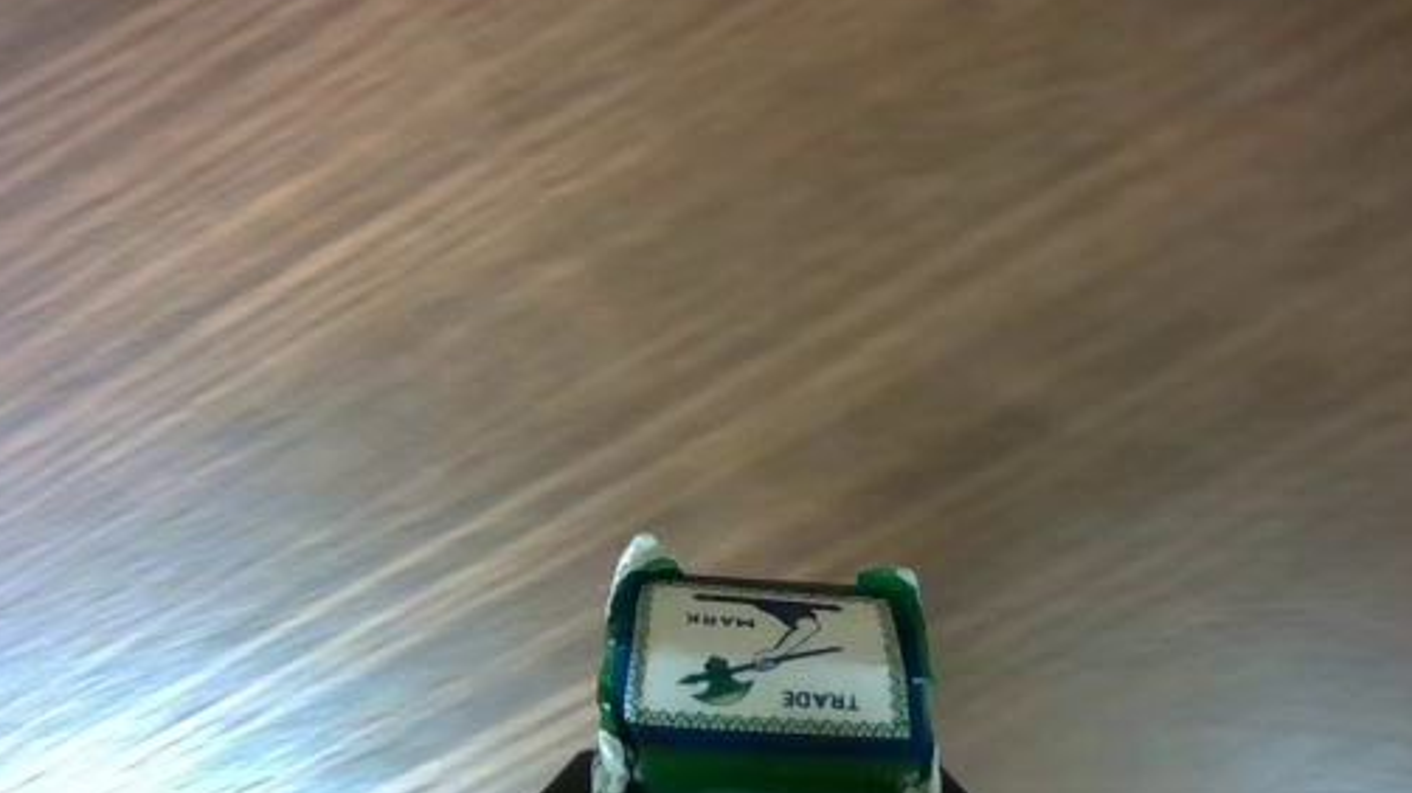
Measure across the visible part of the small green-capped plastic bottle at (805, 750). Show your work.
Real size ≈ 2.7 cm
Edges: (600, 750), (935, 750)
Apparent size = 935 − 600 = 335 px
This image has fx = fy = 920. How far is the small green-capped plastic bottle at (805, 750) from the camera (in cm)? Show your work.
Distance from the camera = focal length × real size ÷ apparent size = 920 × 2.7 ÷ 335 = 7.4 cm
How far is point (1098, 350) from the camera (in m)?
0.130
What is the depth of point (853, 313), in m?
0.131
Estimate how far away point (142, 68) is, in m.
0.134
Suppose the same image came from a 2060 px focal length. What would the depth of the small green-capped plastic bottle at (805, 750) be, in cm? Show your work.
Distance from the camera = focal length × real size ÷ apparent size = 2060 × 2.7 ÷ 335 = 16.6 cm
